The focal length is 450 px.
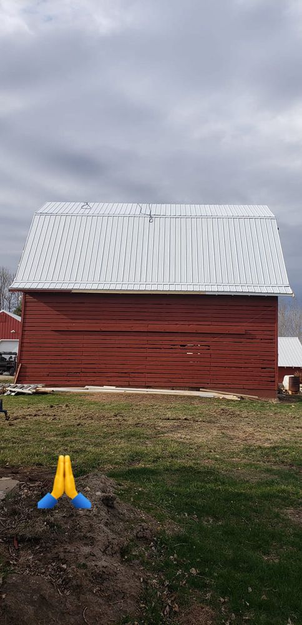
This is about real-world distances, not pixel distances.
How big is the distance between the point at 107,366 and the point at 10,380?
294 inches

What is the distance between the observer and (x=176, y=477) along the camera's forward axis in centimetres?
629

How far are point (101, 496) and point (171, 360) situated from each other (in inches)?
510

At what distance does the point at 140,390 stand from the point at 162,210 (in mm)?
8599

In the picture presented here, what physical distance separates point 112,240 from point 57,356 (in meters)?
5.48

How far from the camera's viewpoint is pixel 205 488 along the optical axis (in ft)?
19.1

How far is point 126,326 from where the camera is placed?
17.6 meters

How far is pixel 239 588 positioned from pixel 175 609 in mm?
641

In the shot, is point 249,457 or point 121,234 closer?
point 249,457

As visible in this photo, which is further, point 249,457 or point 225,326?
point 225,326

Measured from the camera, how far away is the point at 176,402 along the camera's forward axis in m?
14.8

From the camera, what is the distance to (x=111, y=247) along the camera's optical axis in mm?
19156

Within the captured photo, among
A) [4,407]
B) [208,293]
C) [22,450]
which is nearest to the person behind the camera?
[22,450]

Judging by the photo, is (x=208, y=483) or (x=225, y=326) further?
(x=225, y=326)

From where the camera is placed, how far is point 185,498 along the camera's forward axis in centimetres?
545

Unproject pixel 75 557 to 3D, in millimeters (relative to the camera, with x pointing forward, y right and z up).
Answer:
(3510, -582, -1896)

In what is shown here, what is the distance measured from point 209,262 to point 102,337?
529 centimetres

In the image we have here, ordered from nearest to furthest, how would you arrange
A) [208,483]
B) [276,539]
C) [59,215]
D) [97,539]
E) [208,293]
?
[97,539] → [276,539] → [208,483] → [208,293] → [59,215]

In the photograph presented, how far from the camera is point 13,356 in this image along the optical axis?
102 ft

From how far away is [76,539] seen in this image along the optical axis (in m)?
3.77

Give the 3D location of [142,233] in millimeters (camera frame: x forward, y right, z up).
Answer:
(19594, -364, 3411)

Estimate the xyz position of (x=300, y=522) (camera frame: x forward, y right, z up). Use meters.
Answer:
(5.02, 1.66, -2.32)

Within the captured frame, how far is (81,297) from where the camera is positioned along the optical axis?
17828mm
